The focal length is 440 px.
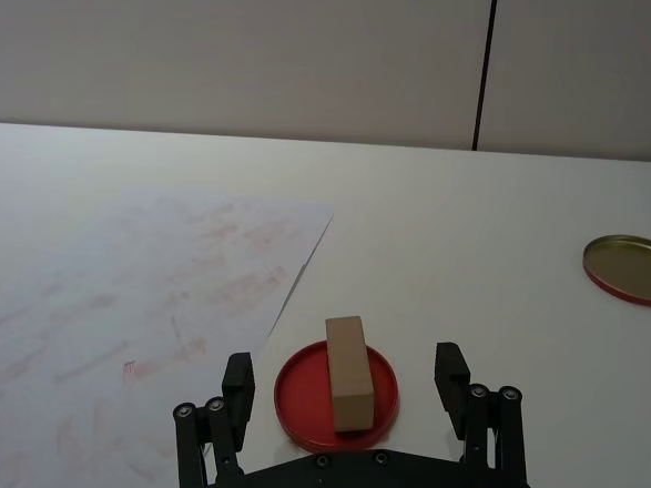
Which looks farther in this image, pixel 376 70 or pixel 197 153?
pixel 197 153

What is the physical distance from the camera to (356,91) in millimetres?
442

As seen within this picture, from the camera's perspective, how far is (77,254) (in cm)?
35.3

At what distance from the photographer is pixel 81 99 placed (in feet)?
1.766

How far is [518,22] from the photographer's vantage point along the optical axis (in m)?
0.365

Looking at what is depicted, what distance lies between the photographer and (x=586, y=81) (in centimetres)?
37.9

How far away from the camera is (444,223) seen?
0.355 meters

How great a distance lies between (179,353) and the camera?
0.882 feet

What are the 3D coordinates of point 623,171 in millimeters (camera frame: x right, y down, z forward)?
(271, -66, 391)

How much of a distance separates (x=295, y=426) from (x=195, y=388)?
0.064m

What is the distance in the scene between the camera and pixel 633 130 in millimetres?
393

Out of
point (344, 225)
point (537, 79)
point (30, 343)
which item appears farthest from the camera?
point (537, 79)

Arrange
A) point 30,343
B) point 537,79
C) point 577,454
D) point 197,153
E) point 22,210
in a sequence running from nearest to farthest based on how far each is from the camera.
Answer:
point 577,454 < point 30,343 < point 537,79 < point 22,210 < point 197,153

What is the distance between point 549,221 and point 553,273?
0.063 meters

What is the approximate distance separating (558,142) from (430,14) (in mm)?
173

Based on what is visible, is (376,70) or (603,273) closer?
(603,273)

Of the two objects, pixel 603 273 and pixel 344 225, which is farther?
pixel 344 225

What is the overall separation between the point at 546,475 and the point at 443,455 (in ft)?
0.154

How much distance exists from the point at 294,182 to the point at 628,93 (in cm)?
30.6

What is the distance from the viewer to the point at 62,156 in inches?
19.62

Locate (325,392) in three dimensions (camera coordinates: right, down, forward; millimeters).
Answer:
(0, 81, 238)

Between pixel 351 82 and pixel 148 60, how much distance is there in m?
0.228

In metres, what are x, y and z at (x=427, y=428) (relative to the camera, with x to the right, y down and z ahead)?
(0.052, 0.095, 0.221)
